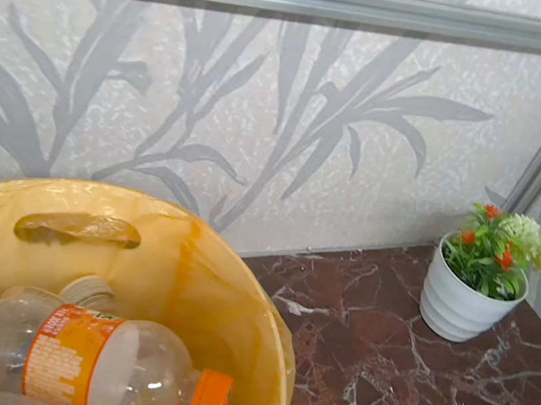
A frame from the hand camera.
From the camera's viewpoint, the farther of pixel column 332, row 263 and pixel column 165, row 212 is pixel column 332, row 263.
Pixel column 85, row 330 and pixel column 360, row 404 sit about 431 mm from each other.
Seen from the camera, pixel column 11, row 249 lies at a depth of 323 mm.
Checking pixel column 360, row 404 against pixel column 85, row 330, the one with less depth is pixel column 85, row 330.
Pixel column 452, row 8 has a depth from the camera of 548 mm.
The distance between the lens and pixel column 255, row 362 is 270 mm.
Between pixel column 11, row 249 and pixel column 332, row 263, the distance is 527 mm.
